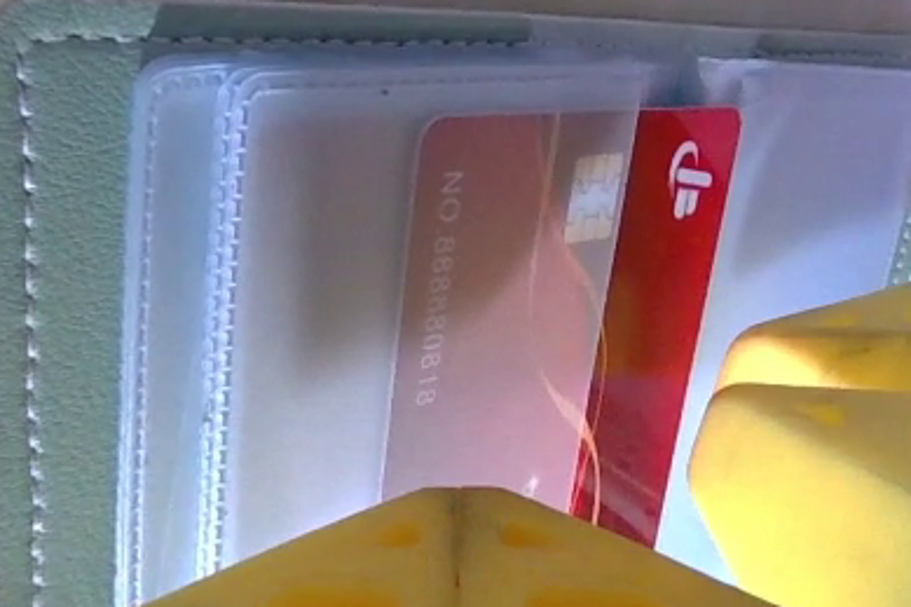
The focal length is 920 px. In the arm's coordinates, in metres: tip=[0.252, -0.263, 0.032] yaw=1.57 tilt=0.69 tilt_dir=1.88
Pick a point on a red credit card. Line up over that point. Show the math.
Red credit card: at (685, 146)
Spot straight below the gripper: (396, 430)
Gap right in the image ≈ 0.044 m
Gap up in the image ≈ 0.027 m
Image right, in the arm's axes = (cos(yaw), sin(yaw)) = (cos(1.57), sin(1.57)) = (0.001, 1.000)
Image up, in the arm's axes = (-sin(yaw), cos(yaw)) = (-1.000, 0.001)
Move = gap right × image right + gap up × image up = 0.044 × (0.001, 1.000) + 0.027 × (-1.000, 0.001) = (-0.027, 0.044) m
Target = tip + move = (0.252, -0.263) + (-0.027, 0.044) = (0.225, -0.219) m
Distance to move = √((-0.027)² + 0.044²) = 0.052 m
Lined up already (within 0.02 m)? 0.052 ≥ 0.02, so no
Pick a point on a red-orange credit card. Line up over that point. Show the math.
Red-orange credit card: at (518, 202)
Spot straight below the gripper: (396, 430)
Gap right in the image ≈ 0.017 m
Gap up in the image ≈ 0.024 m
Image right, in the arm's axes = (cos(yaw), sin(yaw)) = (cos(1.57), sin(1.57)) = (0.001, 1.000)
Image up, in the arm's axes = (-sin(yaw), cos(yaw)) = (-1.000, 0.001)
Move = gap right × image right + gap up × image up = 0.017 × (0.001, 1.000) + 0.024 × (-1.000, 0.001) = (-0.024, 0.017) m
Target = tip + move = (0.252, -0.263) + (-0.024, 0.017) = (0.228, -0.246) m
Distance to move = √((-0.024)² + 0.017²) = 0.029 m
Lined up already (within 0.02 m)? 0.029 ≥ 0.02, so no
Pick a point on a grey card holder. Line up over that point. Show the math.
Grey card holder: at (59, 57)
Spot straight below the gripper: (396, 430)
Gap right in the image ≈ -0.030 m
Gap up in the image ≈ 0.045 m
Image right, in the arm's axes = (cos(yaw), sin(yaw)) = (cos(1.57), sin(1.57)) = (0.001, 1.000)
Image up, in the arm's axes = (-sin(yaw), cos(yaw)) = (-1.000, 0.001)
Move = gap right × image right + gap up × image up = -0.030 × (0.001, 1.000) + 0.045 × (-1.000, 0.001) = (-0.045, -0.030) m
Target = tip + move = (0.252, -0.263) + (-0.045, -0.030) = (0.207, -0.293) m
Distance to move = √((-0.045)² + (-0.030)²) = 0.054 m
Lined up already (within 0.02 m)? 0.054 ≥ 0.02, so no
